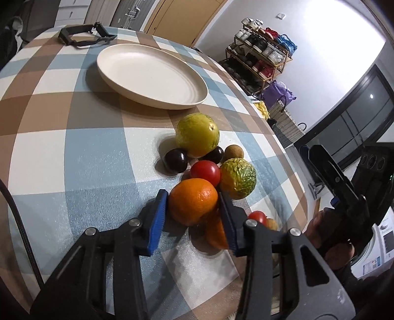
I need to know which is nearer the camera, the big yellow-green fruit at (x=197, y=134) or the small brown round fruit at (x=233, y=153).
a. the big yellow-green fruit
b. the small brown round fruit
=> a
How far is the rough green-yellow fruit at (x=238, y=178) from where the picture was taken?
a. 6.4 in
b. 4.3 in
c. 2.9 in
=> a
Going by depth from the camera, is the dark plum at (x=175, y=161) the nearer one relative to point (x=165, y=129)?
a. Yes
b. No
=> a
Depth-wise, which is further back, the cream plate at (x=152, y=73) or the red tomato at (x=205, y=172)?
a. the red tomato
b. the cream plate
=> b
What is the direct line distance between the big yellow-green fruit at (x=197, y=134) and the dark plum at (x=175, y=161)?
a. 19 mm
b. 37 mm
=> b
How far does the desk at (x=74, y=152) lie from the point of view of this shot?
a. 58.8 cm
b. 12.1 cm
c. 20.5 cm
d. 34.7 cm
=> b
